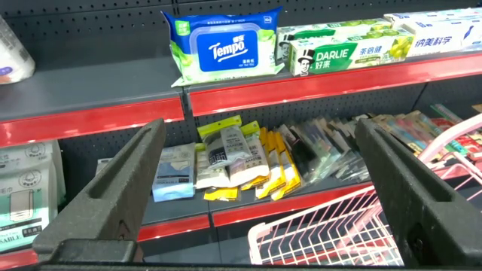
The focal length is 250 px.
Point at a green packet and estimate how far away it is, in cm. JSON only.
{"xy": [321, 55], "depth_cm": 41.1}
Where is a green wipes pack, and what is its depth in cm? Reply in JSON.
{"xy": [223, 44], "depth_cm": 38.9}
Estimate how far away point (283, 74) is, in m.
0.434
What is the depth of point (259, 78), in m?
0.423
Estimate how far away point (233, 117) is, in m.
0.855
